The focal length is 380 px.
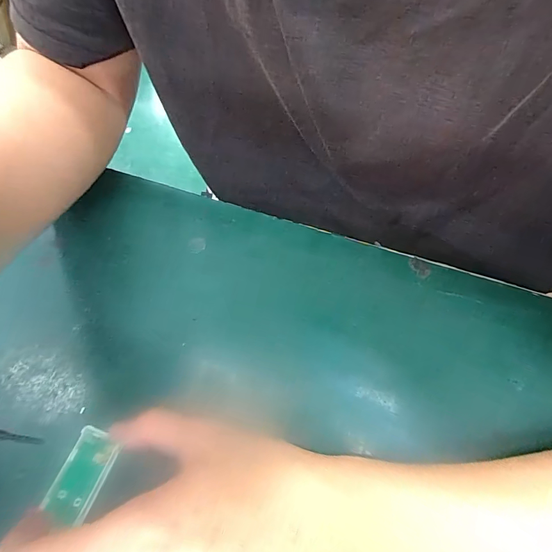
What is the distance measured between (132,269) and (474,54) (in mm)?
235

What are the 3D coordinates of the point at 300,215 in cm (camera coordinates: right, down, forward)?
(2.1, -5.4, 34.3)

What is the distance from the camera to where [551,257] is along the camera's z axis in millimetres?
228

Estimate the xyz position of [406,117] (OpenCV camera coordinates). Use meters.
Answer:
(0.070, -0.085, 0.206)

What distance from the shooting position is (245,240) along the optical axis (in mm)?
276

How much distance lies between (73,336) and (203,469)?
0.142m

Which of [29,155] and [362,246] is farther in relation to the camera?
[362,246]

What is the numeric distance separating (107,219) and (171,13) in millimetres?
146

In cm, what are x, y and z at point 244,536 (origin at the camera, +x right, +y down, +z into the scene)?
(-1.2, 10.2, 15.1)

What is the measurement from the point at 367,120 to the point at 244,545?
0.217 meters

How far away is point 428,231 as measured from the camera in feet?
0.931

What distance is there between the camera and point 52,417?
230 mm

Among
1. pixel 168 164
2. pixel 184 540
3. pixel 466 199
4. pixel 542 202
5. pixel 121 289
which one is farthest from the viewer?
pixel 168 164

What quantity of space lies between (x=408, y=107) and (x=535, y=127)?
0.194ft

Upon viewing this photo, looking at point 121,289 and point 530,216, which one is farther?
point 121,289

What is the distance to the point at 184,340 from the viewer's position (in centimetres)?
24.6

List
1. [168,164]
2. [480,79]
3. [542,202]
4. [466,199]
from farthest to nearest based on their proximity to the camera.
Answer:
[168,164]
[466,199]
[542,202]
[480,79]

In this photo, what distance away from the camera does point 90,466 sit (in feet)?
0.691

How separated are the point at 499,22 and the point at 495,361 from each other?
175 mm

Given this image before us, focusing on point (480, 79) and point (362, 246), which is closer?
point (480, 79)

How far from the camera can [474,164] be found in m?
0.214

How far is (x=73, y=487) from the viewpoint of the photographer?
8.11 inches

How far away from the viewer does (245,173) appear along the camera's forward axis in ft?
1.038
